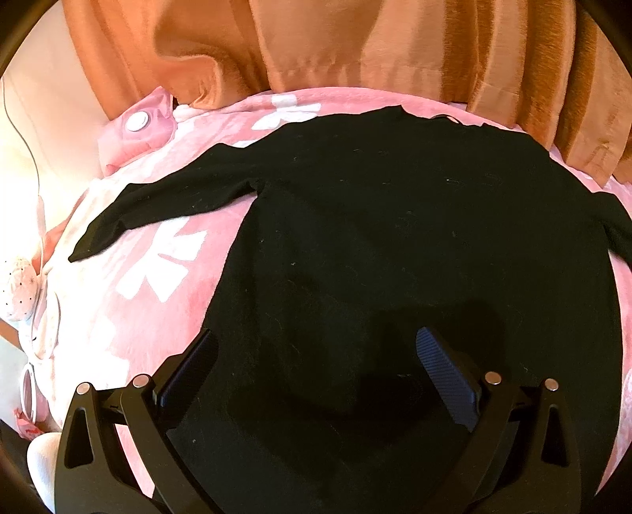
What's the camera's distance to pixel 215,321, in inches?
approx. 6.4 inches
If you stretched a string from pixel 370,59 straight to pixel 486,234, how long would it be, in inches?
approx. 12.3 inches
Distance, pixel 396,334 to pixel 399,163, in inches?
approx. 6.7 inches
